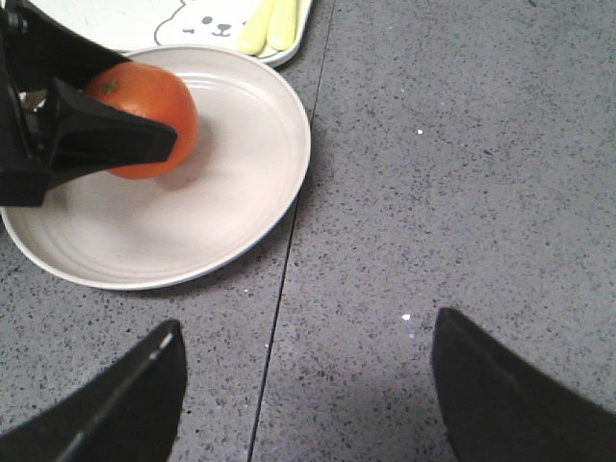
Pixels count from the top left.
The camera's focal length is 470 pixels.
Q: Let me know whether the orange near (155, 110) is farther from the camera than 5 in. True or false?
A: True
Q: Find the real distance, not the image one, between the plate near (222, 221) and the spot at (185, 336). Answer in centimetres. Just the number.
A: 7.4
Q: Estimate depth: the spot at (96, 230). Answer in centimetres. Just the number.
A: 30.4
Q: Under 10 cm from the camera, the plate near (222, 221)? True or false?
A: False
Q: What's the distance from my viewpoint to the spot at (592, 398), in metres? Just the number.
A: 0.230
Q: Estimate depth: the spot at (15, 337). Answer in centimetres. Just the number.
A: 27.0
